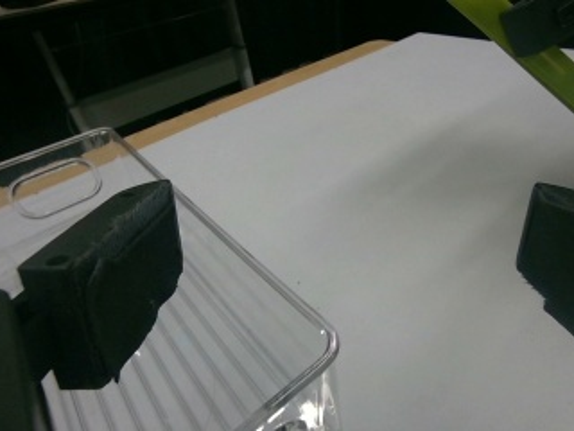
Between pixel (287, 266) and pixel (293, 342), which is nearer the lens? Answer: pixel (293, 342)
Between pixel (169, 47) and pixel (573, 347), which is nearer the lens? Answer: pixel (573, 347)
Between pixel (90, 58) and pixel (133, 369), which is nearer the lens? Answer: pixel (133, 369)
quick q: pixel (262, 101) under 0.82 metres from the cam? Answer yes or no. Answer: Yes
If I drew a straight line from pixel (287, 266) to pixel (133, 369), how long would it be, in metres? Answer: 0.103
